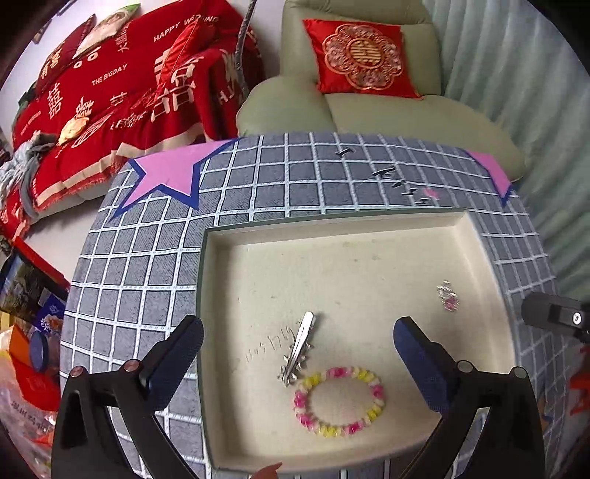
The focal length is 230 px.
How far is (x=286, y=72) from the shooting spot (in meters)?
0.747

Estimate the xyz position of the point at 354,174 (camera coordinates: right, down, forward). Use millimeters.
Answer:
(74, -101, 277)

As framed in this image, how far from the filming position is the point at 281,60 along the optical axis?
726 mm

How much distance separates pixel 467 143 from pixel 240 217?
2.314 ft

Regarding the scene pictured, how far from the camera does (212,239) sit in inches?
8.15

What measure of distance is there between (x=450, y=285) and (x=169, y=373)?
250 millimetres

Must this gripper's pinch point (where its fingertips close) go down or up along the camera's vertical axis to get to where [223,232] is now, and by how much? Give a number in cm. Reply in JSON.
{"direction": "up", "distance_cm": 5.3}

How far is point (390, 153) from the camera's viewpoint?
0.995 feet

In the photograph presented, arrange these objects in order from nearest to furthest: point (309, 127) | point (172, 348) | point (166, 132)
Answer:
point (172, 348), point (309, 127), point (166, 132)

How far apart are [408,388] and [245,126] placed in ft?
1.836

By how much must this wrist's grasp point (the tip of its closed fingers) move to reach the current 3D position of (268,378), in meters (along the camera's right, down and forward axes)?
(-0.023, 0.068, 0.033)

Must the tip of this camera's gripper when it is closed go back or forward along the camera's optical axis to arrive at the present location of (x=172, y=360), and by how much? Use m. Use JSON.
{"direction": "back", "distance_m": 0.056}

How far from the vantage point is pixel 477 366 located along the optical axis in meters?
0.156

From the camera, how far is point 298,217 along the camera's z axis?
0.205 meters

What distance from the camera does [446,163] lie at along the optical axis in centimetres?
30.2

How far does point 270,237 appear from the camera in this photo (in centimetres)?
21.9

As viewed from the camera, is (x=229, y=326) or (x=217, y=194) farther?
(x=217, y=194)

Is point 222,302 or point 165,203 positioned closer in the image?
point 222,302

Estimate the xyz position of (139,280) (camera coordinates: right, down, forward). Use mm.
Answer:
(-176, 32, 207)

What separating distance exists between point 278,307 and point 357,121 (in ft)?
1.861

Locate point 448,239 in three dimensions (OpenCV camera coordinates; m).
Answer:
(0.179, -0.015, 0.228)

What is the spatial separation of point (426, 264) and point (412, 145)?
227mm

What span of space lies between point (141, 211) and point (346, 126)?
508 millimetres

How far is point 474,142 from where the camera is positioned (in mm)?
499

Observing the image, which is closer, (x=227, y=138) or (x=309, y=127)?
(x=309, y=127)

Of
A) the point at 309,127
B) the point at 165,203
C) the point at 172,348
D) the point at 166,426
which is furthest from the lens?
the point at 309,127

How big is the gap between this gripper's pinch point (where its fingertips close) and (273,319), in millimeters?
66
